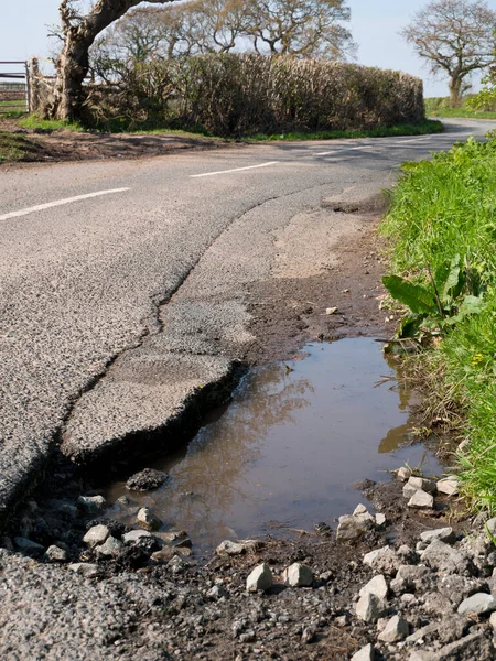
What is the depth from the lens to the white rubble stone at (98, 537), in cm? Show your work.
Edge pixels: (105, 525), (87, 545)
Actual span across the view ≈ 8.9 cm
Apparent span = √((105 − 87)² + (545 − 525)²) = 27 px
Focal length ≈ 770 px
Depth = focal length × actual span / apparent span = 770 × 8.9 / 27 = 253.8 cm
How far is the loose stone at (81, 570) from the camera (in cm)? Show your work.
Edge pixels: (68, 567), (99, 571)
Actual span across the view ≈ 9.3 cm
Apparent span = √((99 − 68)² + (571 − 567)²) = 31 px
Depth = focal length × actual span / apparent span = 770 × 9.3 / 31 = 231.0 cm
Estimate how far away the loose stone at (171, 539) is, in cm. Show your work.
Edge pixels: (156, 537), (189, 536)
Actual span across the view ≈ 11.3 cm
Apparent span = √((189 − 156)² + (537 − 536)²) = 33 px
Depth = focal length × actual span / apparent span = 770 × 11.3 / 33 = 263.7 cm
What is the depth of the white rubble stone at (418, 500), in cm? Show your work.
Edge pixels: (408, 501), (433, 501)
Actual span across the view ≈ 9.5 cm
Apparent span = 433 − 408 = 25 px
Depth = focal length × actual span / apparent span = 770 × 9.5 / 25 = 292.6 cm
